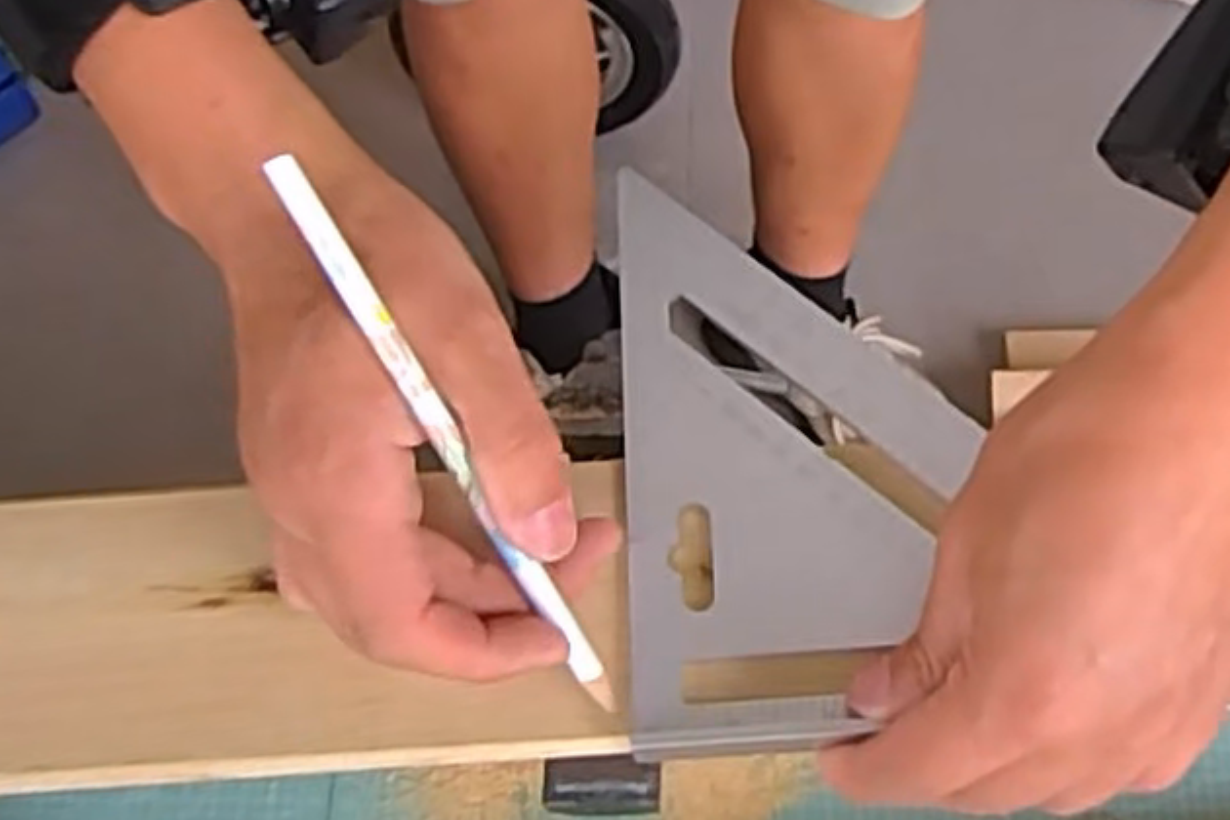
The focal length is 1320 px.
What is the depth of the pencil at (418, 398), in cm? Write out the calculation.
Edges: (274, 156), (610, 710)
True size across the line of sight ~ 15.9 cm
Size in pixels = sqrt((610 - 274)**2 + (710 - 156)**2) = 648 px
Distance = focal length * true size / size in pixels = 1320 * 15.9 / 648 = 32.4 cm
